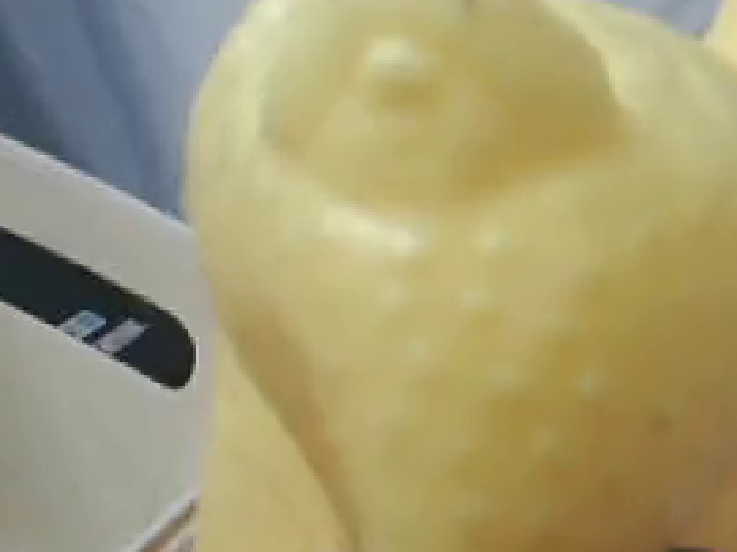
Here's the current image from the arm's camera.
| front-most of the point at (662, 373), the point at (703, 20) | the point at (662, 373) |
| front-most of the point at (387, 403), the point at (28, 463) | the point at (387, 403) |
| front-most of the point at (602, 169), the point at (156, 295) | the point at (602, 169) |
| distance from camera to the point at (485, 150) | 4.2 inches |
